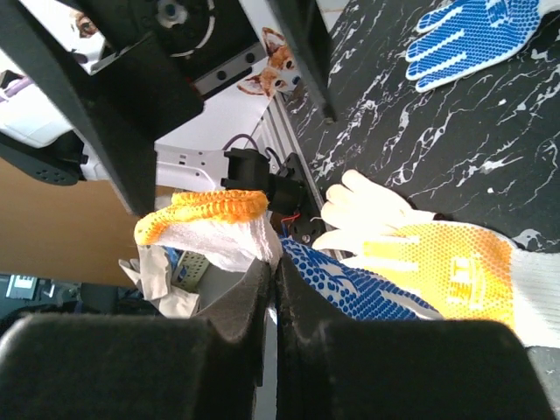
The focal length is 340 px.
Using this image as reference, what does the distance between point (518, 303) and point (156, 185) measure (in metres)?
0.294

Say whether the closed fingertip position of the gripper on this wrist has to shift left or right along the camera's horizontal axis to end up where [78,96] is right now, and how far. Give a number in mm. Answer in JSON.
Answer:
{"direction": "left", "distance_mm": 92}

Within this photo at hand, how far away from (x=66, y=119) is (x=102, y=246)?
1.190 meters

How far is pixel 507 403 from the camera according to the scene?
28 millimetres

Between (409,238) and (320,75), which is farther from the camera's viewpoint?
(409,238)

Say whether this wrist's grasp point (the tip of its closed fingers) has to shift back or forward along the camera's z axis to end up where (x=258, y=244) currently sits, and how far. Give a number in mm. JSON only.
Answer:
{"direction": "back", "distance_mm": 19}

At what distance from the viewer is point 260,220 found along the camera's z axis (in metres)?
0.132

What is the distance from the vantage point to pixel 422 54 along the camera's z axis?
0.437 metres

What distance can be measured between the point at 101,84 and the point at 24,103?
244 mm

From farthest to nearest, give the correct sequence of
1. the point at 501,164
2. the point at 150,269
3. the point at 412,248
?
the point at 150,269 > the point at 412,248 > the point at 501,164

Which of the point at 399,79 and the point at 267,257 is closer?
the point at 267,257

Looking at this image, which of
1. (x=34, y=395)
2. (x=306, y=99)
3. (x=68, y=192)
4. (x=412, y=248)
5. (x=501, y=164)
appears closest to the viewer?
(x=34, y=395)

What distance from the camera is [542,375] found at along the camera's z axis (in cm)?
26.3

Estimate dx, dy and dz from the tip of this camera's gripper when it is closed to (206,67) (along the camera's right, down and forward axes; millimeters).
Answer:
(-42, -107, 55)

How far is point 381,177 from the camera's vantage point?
455mm

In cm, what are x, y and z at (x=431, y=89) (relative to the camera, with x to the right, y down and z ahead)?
(18.5, -15.2, 41.6)

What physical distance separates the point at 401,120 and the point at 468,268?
0.216m

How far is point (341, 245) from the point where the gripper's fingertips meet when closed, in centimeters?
33.1

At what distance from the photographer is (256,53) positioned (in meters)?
0.199

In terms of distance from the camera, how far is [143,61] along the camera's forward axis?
0.602 ft

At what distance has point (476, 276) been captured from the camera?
1.037ft

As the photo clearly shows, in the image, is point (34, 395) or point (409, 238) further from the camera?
point (409, 238)

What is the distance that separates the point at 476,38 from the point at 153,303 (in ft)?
2.709

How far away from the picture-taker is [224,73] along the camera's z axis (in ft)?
0.669

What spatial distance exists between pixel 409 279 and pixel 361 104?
0.288 m

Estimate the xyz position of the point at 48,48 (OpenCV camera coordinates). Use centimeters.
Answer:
(-10.6, -7.6, 15.5)

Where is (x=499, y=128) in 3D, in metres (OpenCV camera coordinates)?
(0.215, -0.084, 0.334)
